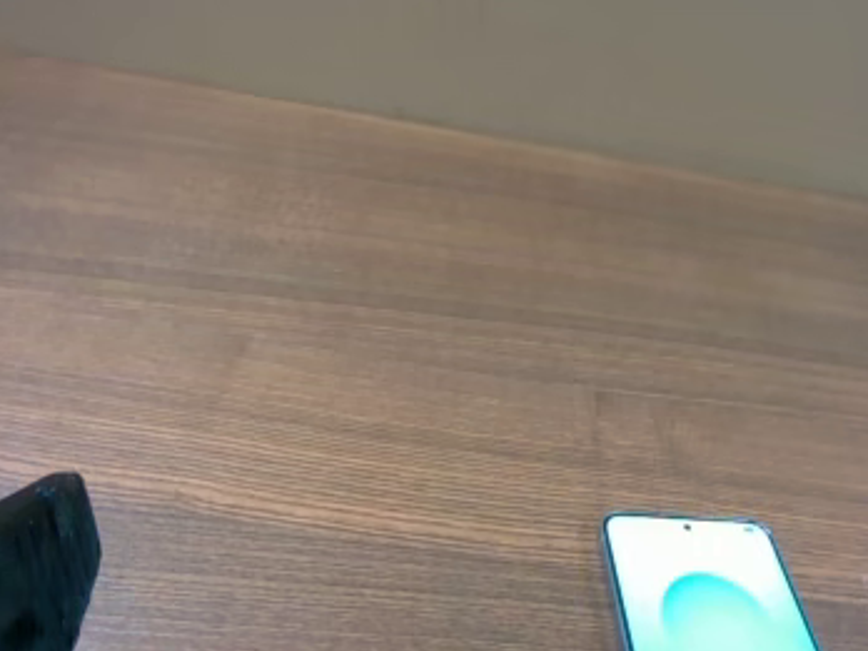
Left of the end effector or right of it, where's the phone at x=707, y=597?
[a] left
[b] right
[b] right
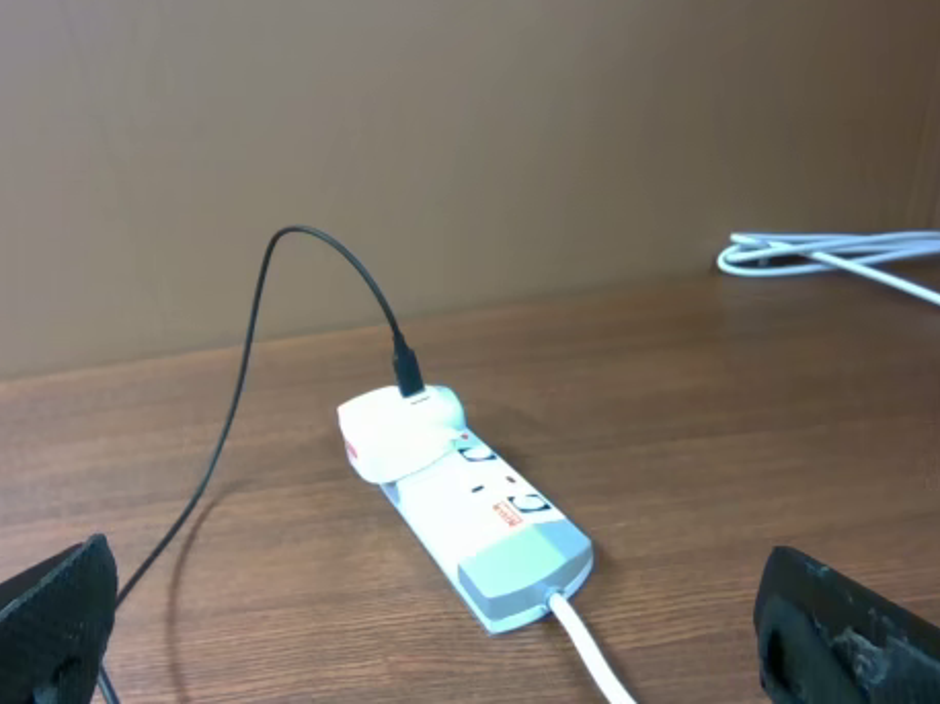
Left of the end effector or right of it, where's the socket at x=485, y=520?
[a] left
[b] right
[b] right
